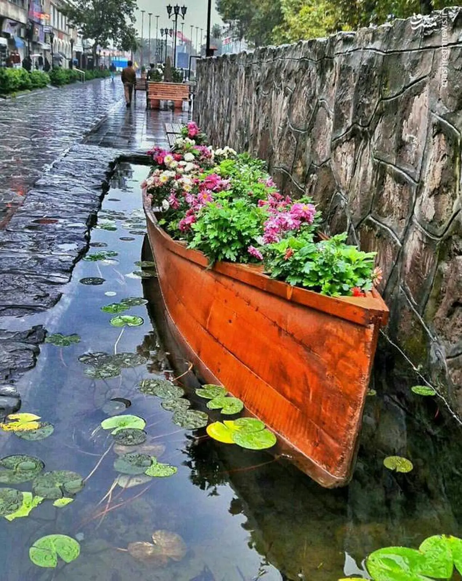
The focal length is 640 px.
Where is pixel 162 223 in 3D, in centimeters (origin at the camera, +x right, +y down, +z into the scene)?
(-53, -51, 494)

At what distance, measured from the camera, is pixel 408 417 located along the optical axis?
339cm

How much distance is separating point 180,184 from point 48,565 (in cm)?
350

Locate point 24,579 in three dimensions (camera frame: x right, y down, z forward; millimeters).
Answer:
(-686, 958, 2129)

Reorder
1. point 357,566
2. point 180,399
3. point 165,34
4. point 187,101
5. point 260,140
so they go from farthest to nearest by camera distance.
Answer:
point 165,34 > point 187,101 > point 260,140 > point 180,399 > point 357,566

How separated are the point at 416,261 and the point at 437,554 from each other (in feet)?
6.12

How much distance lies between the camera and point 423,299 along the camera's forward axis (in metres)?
3.64

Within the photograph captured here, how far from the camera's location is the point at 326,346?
8.50 ft

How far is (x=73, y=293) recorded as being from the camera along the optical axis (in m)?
4.91

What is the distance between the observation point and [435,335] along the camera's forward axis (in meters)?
3.51

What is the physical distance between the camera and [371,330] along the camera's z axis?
2.40 m

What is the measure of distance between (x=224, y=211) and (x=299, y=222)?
1.41 feet

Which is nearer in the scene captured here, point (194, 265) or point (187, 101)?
point (194, 265)

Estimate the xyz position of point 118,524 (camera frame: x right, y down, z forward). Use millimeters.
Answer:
(-426, 881, 2420)

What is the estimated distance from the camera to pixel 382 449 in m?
3.10

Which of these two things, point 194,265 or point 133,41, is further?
point 133,41

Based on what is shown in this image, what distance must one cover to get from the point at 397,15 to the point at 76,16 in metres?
52.0

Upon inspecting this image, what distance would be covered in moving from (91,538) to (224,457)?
0.78 metres

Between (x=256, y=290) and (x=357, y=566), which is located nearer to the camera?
(x=357, y=566)

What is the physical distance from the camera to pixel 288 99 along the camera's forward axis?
20.9 ft

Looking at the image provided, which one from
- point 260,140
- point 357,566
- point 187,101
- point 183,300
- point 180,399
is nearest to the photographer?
point 357,566

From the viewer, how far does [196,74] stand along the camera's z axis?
17.3 m

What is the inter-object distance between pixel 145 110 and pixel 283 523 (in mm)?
21910
